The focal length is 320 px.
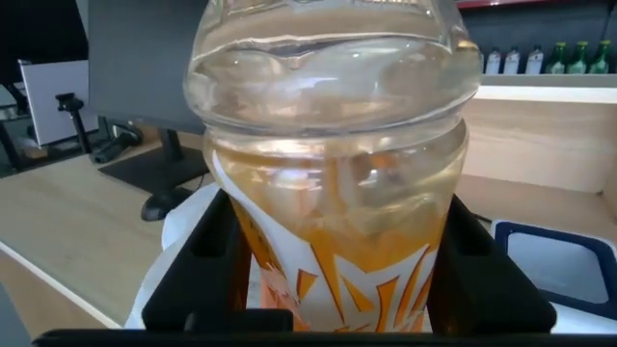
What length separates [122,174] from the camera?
0.660m

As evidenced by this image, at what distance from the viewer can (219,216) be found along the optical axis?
0.311 feet

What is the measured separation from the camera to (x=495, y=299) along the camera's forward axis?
0.068 metres

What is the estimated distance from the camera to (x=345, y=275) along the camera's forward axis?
8.0 centimetres

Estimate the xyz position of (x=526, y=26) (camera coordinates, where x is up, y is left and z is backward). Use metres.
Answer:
(0.842, -1.226, -1.759)

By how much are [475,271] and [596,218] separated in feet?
1.659

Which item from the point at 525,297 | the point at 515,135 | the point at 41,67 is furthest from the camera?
the point at 41,67

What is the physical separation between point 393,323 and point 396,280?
0.017 m

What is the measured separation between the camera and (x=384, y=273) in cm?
8.0

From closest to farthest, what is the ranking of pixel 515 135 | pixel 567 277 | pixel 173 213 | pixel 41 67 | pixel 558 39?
pixel 567 277 < pixel 173 213 < pixel 515 135 < pixel 41 67 < pixel 558 39

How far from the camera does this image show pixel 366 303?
8.4cm

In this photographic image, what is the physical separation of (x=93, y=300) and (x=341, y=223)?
0.384m

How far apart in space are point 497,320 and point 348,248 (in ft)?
0.109

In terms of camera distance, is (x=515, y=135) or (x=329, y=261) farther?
(x=515, y=135)

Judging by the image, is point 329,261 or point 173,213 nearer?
point 329,261

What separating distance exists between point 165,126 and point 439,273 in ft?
1.964

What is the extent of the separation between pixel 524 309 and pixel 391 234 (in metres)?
0.030

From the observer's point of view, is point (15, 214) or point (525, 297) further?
point (15, 214)

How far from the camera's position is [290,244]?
7.9 cm

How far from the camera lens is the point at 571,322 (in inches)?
8.71

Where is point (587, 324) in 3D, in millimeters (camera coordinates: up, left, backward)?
(-101, -192, -218)

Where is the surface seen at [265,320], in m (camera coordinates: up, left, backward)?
(-0.029, 0.008, -0.063)

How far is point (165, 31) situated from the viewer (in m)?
0.559
